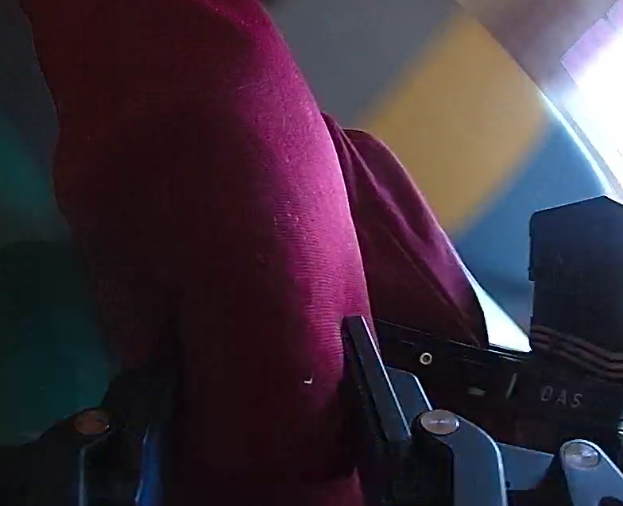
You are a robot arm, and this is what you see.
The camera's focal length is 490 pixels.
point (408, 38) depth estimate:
1111 mm.
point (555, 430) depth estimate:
185 mm.
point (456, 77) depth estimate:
1144 mm.
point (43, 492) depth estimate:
63 mm.
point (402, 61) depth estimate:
1128 mm.
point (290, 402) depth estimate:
104 mm.
